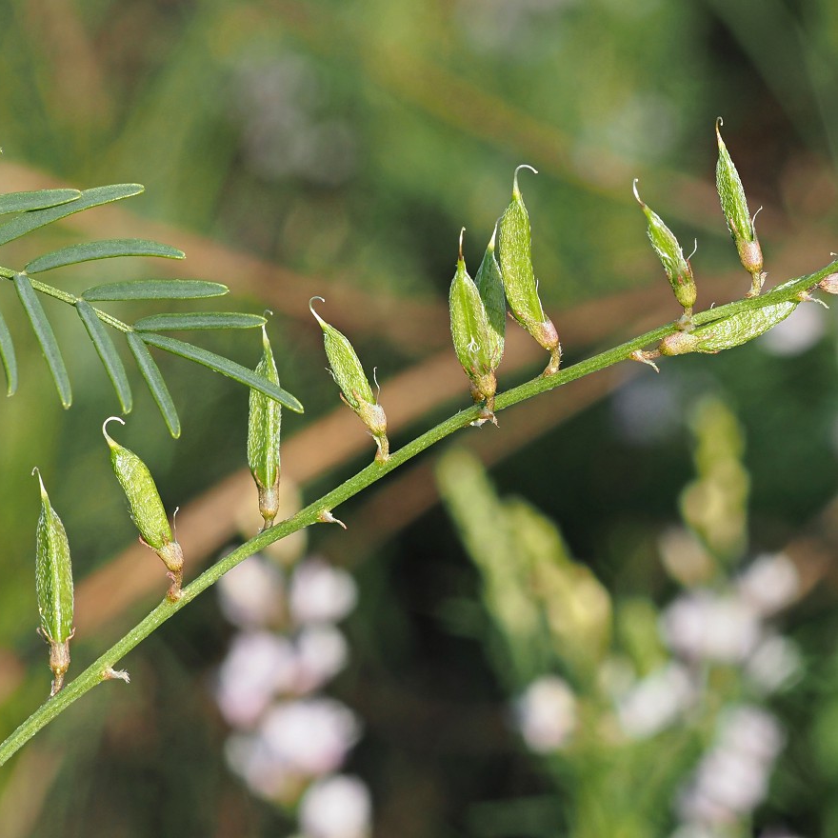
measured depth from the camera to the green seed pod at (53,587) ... 12 cm
